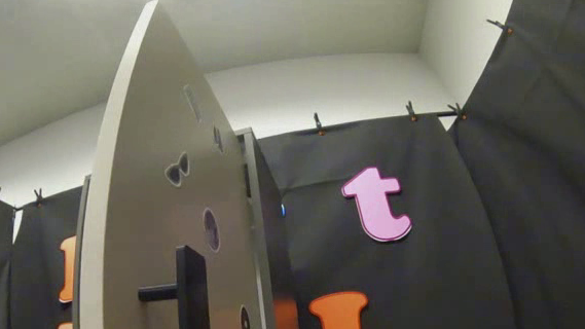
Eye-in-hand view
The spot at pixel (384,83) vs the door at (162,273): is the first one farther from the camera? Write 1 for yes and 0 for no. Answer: 1
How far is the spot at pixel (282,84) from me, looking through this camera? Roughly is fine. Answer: roughly 220 centimeters
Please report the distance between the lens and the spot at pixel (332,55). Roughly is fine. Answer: roughly 240 centimeters
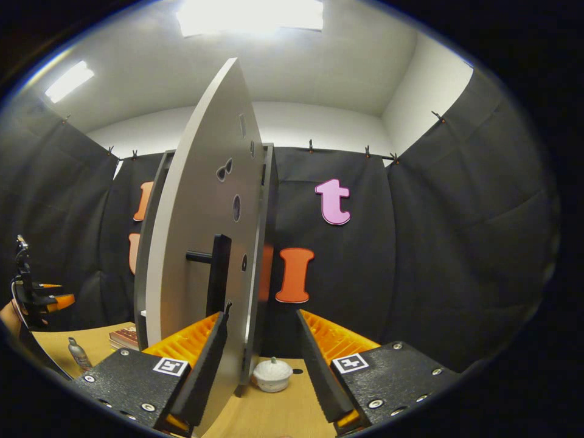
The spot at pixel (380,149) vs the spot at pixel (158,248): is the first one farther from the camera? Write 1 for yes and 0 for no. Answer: 1
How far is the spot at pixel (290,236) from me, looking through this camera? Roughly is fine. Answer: roughly 94 centimeters
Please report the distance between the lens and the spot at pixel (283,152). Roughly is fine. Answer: roughly 108 centimeters
